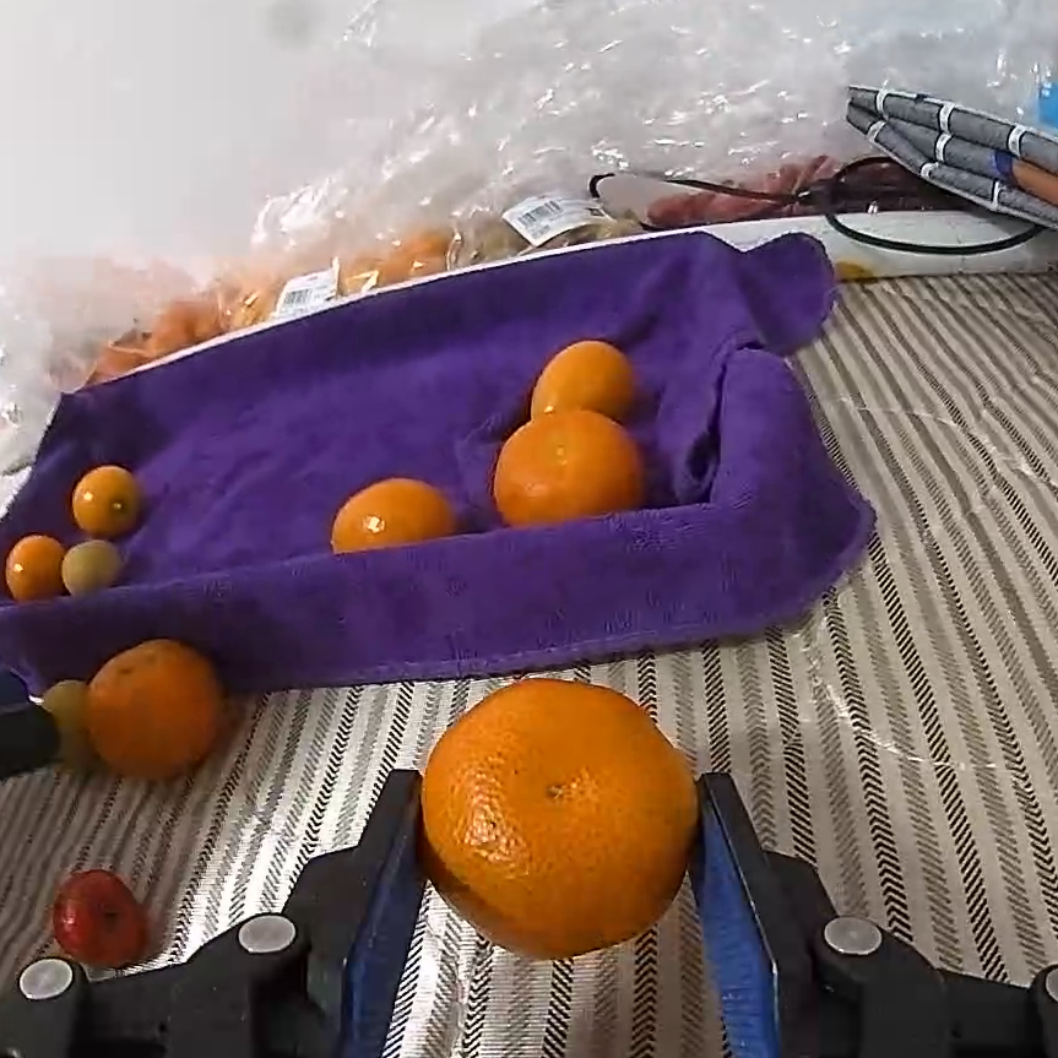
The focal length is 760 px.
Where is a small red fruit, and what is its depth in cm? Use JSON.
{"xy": [98, 920], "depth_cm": 14.2}
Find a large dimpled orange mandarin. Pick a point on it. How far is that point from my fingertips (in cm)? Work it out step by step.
Where the fingertips would meet: pixel (565, 808), depth ≈ 12.9 cm
Large dimpled orange mandarin: pixel (560, 814), depth ≈ 10.0 cm
Forward = object depth − fingertip depth = 10.0 − 12.9 = -2.9 cm
Right of the fingertips ≈ -0.1 cm
Down from the fingertips ≈ -0.7 cm
Total distance = √(forward² + right² + down²) = √((-2.9)² + (-0.1)² + (-0.7)²) = 3.0 cm
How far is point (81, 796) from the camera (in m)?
0.195
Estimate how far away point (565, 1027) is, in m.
0.121
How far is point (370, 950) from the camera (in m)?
0.079
